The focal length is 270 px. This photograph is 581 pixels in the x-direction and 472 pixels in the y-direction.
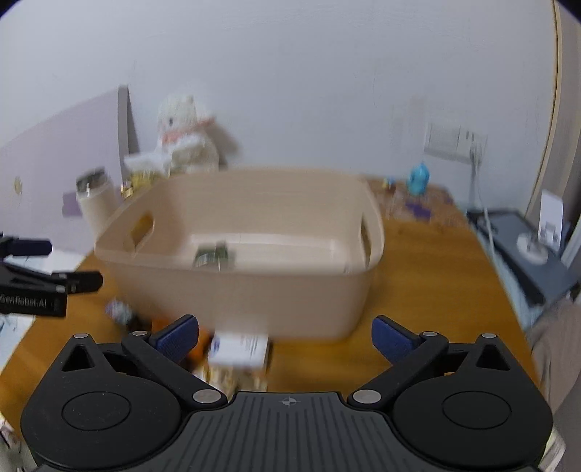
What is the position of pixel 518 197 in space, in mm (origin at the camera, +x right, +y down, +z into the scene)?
(652, -166, 557)

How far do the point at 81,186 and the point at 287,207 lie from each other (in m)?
0.315

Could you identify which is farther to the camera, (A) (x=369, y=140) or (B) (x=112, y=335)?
(A) (x=369, y=140)

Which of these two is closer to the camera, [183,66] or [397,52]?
[397,52]

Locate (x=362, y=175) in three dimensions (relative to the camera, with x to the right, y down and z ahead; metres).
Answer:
(0.177, -0.194, 0.629)

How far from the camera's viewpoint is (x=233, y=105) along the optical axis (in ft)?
1.854

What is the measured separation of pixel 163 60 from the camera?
49.4 cm

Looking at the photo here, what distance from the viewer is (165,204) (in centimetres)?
36.8

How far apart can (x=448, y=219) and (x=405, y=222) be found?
0.108 meters

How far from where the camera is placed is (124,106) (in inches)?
21.90

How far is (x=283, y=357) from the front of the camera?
0.877ft

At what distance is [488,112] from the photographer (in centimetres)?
45.2

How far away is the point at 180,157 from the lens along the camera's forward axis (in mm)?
516

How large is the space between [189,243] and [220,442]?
1.339 feet

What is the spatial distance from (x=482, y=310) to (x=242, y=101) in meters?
0.632

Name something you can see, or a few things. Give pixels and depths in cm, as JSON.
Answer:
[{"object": "white box", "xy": [240, 349], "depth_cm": 25.8}]

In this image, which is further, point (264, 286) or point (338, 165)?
point (338, 165)

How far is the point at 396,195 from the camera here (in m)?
0.548
